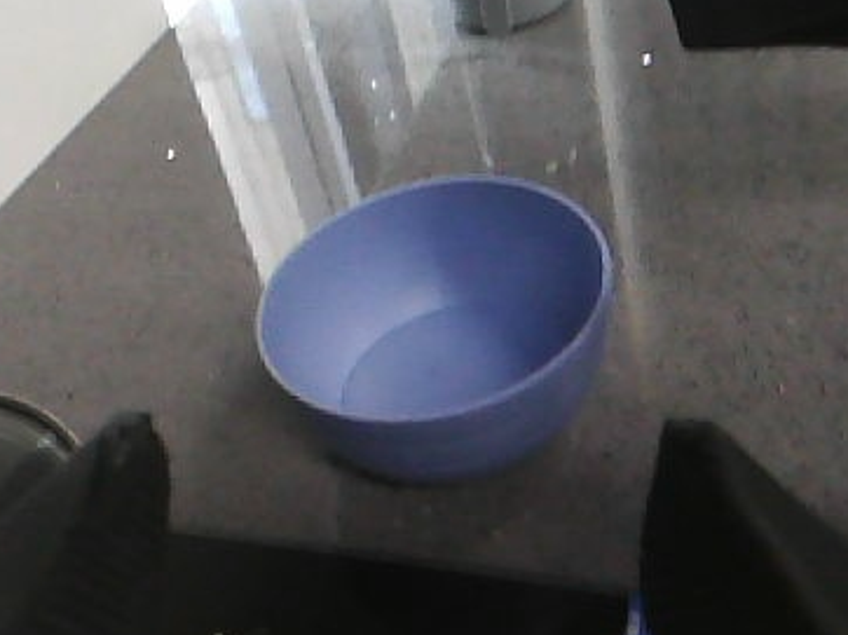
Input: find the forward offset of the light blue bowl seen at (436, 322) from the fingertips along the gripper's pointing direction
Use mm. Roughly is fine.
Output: 373 mm
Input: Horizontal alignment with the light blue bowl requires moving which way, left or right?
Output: Right
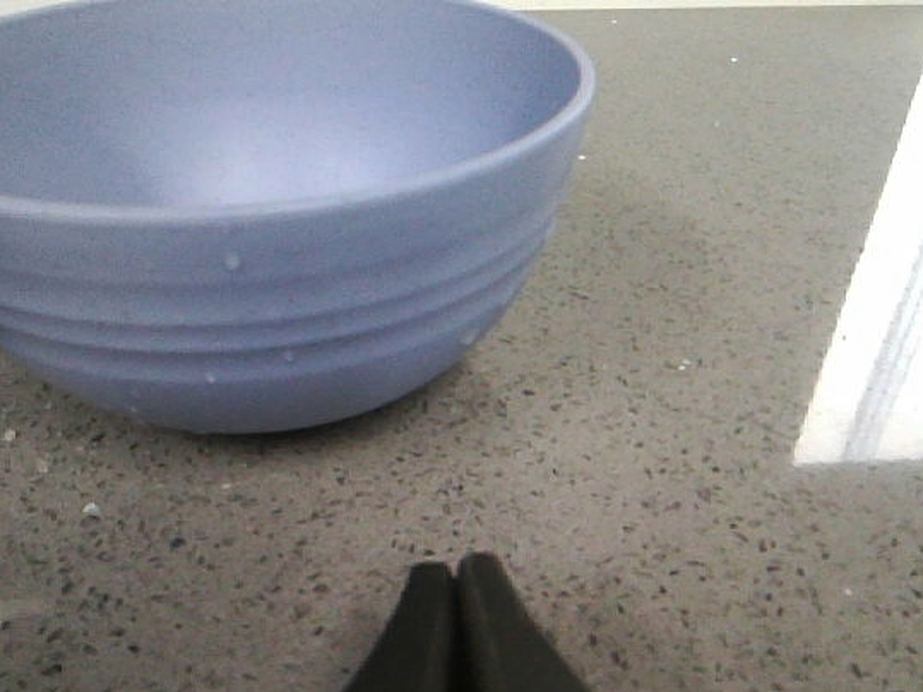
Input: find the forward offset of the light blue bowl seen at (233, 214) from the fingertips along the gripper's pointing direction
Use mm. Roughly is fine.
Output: 24 mm
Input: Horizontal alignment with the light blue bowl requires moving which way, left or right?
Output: Left
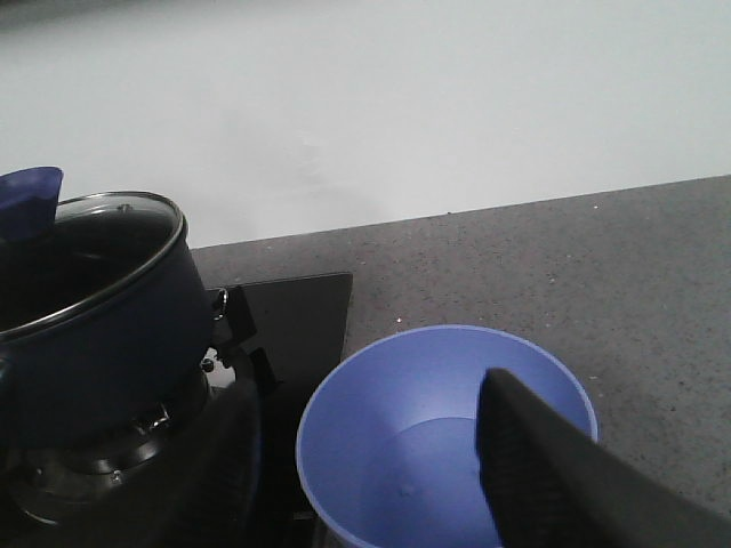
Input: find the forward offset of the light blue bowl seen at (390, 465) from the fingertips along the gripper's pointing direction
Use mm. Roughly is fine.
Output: 180 mm
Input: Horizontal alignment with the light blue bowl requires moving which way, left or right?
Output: Right
